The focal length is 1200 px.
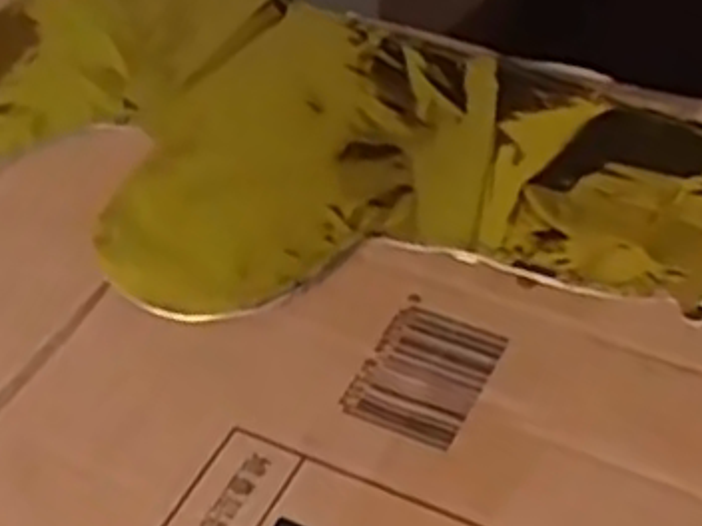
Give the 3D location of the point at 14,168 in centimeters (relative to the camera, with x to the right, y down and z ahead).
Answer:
(-13.9, -3.9, 49.6)

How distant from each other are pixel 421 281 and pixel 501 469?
0.087m

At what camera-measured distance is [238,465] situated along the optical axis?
1.240 feet

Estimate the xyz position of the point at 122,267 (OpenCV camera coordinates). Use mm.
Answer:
(-84, 2, 442)

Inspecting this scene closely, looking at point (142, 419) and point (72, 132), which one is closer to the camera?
point (142, 419)

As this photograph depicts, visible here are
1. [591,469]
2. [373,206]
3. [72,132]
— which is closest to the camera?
[591,469]

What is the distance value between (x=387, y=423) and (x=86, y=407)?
100 mm

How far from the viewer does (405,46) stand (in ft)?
1.779

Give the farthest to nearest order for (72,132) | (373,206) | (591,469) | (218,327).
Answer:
(72,132)
(373,206)
(218,327)
(591,469)

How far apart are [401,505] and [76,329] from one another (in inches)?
5.29

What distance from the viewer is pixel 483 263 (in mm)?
443

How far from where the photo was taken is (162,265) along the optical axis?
0.441m

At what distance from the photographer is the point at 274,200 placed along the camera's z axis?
0.466 m

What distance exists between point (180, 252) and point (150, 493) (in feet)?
0.353

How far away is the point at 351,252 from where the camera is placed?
1.468ft

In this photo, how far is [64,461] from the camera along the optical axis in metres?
0.380

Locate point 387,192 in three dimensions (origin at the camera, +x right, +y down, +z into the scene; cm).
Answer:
(1.4, -2.8, 47.0)

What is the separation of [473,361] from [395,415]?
3.6 centimetres

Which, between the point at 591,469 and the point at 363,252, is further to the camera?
the point at 363,252

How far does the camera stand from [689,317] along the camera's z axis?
1.390ft

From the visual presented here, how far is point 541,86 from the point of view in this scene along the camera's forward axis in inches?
21.08

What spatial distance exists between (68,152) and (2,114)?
47 millimetres

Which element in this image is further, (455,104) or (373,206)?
(455,104)
